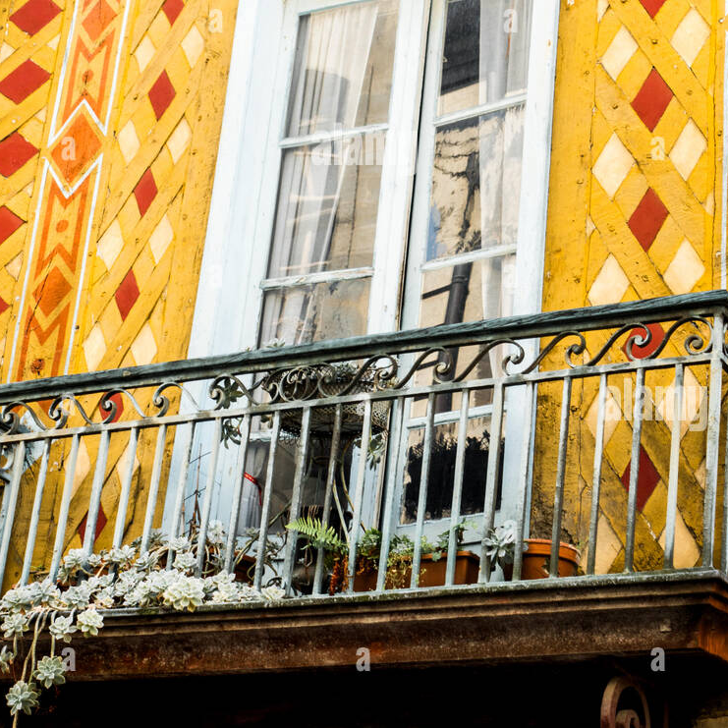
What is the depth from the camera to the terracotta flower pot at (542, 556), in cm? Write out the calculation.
Opposite edges: (522, 558), (579, 558)
True size across the view: about 18.7 cm
Size in the image = 579 - 522 = 57 px
Focal length: about 1970 px
Depth = focal length * true size / size in the image = 1970 * 18.7 / 57 = 646.3 cm
